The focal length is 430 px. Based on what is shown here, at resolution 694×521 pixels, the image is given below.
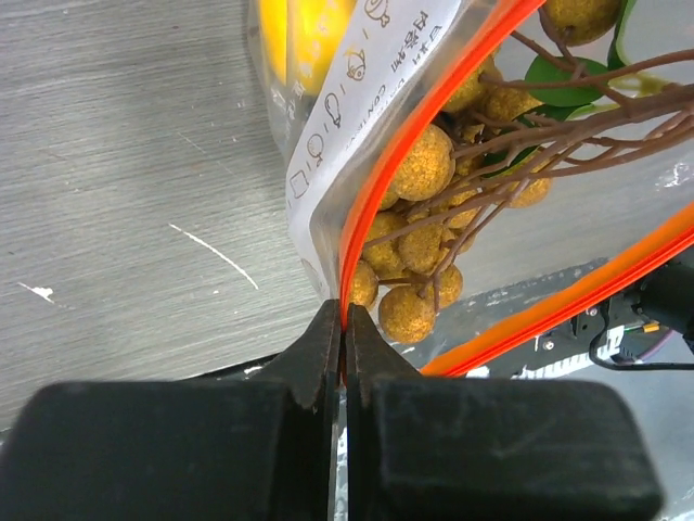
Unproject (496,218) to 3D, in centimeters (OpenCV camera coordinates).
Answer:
(13.0, -3.8, 37.0)

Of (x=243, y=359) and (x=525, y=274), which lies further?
(x=525, y=274)

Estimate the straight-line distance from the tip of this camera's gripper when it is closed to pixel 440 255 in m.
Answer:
0.04

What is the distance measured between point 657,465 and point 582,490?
2.483ft

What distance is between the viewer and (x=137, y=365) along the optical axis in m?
0.33

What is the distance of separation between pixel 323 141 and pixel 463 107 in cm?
6.6

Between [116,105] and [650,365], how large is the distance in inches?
20.15

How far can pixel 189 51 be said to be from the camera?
260mm

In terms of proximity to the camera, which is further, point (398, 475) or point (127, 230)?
point (127, 230)

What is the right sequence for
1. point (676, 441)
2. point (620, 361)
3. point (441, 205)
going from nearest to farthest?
1. point (441, 205)
2. point (620, 361)
3. point (676, 441)

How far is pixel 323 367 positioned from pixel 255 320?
261mm

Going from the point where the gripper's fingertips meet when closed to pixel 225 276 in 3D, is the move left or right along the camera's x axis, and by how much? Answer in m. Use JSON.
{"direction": "left", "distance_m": 0.089}

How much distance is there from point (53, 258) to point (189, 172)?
10.7 centimetres

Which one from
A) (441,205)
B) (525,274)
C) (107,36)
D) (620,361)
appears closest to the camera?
(441,205)

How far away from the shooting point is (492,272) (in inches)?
15.37

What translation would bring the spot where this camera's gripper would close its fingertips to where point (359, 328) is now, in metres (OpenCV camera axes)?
(0.006, 0.001, -0.033)

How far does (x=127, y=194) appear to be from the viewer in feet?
0.92

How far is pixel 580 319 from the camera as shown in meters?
0.43

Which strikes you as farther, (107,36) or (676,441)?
(676,441)

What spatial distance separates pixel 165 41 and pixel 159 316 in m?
0.19

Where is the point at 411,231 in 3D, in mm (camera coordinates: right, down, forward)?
(24, -11, 158)

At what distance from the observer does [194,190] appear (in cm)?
29.1

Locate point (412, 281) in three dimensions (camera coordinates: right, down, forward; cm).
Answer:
(2.5, 0.7, 16.0)

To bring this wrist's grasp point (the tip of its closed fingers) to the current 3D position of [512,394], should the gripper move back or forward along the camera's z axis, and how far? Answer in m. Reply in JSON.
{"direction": "back", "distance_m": 0.115}

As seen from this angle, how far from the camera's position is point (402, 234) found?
0.520 feet

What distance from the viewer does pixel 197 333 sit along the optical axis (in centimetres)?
33.0

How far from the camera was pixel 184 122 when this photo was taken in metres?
0.27
